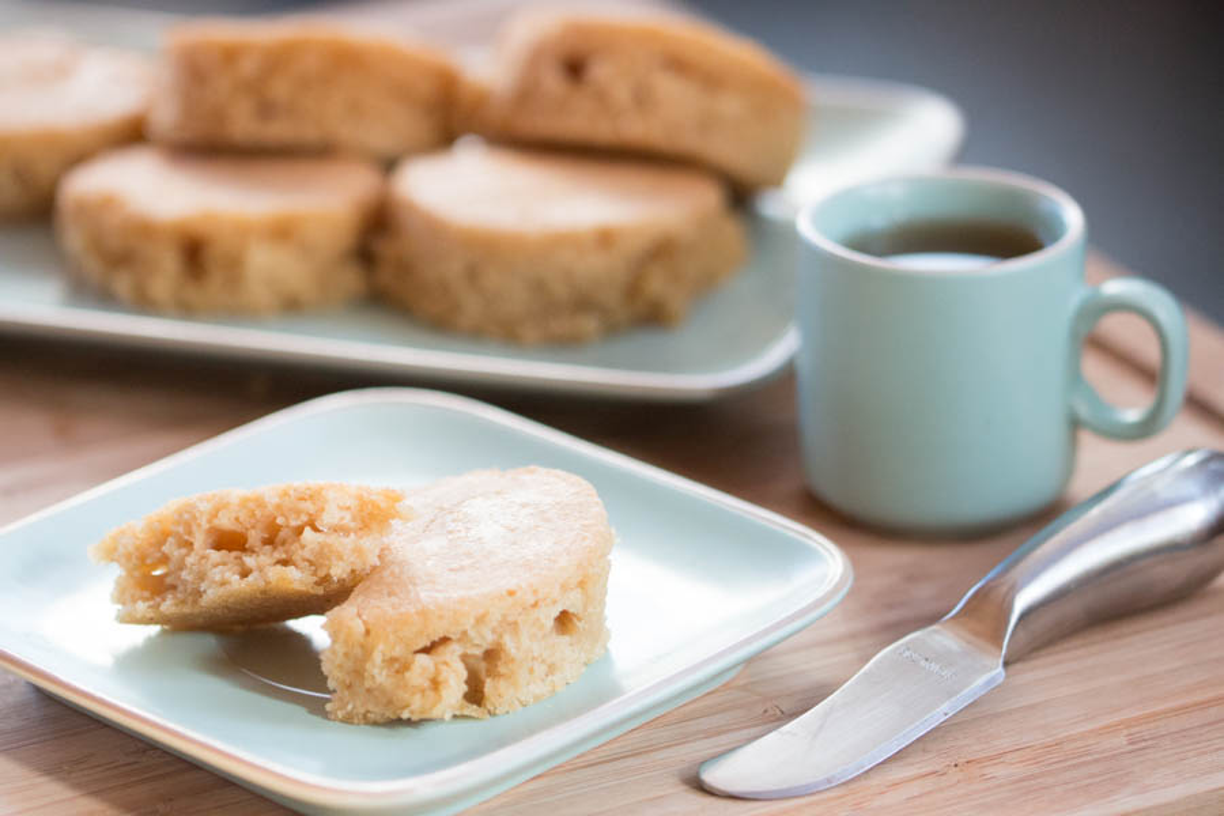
(1) Give an estimate of the overall length of the liquid in mug @ x=947, y=244.
Solution: 4.4 cm
(2) How long is the biscuit @ x=551, y=242 physically?
Solution: 9.2 cm
(3) how long the mug handle @ x=1170, y=358 is?
Solution: 3.4 cm
(4) Could you tell me whether the light blue mug @ x=959, y=357 would fit into a gap 20 cm wide?
Solution: yes
(5) For this image, determine the depth of the light blue mug @ x=959, y=357.
Solution: 46.0 cm
(6) Compared to 1 cm, is the mug handle @ x=1170, y=358 wider?
Solution: yes
